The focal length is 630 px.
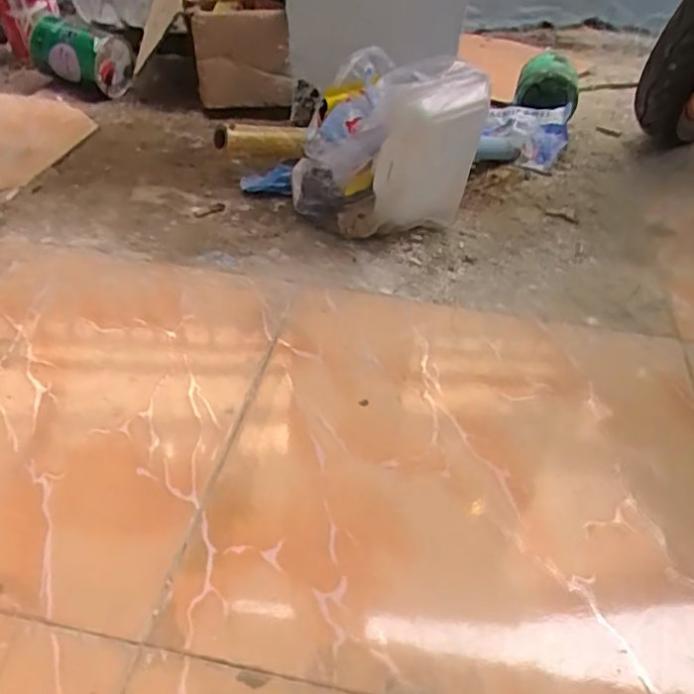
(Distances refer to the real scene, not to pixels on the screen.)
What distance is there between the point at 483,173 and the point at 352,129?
286 millimetres

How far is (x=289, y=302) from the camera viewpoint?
68.2 centimetres

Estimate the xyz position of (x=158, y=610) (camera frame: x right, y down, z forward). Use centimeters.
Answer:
(-12.5, 17.4, 41.8)

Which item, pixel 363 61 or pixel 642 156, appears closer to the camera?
pixel 363 61

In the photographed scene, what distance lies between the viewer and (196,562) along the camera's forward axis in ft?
1.46

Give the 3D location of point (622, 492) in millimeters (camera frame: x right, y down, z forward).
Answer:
(219, 116, 505)

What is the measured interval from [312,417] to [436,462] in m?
0.11

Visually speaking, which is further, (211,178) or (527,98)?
(527,98)

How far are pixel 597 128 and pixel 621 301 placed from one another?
21.41 inches

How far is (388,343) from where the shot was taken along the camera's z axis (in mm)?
623

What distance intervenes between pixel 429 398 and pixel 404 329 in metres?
0.10

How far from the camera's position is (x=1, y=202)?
810mm

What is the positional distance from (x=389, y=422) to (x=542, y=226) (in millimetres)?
413

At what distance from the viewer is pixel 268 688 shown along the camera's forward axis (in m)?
0.39

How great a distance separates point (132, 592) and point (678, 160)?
1.02m

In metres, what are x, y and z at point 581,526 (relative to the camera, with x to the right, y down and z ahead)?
(0.179, 0.137, 0.483)

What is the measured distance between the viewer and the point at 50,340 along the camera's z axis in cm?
61.5

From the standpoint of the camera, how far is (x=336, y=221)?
0.79m

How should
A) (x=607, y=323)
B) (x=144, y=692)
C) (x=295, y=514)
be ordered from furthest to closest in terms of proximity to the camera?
1. (x=607, y=323)
2. (x=295, y=514)
3. (x=144, y=692)

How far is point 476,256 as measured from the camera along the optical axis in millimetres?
766

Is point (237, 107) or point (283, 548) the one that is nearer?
point (283, 548)

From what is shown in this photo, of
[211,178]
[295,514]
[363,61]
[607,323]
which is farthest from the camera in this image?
[211,178]

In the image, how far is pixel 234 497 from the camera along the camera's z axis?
49.0 cm
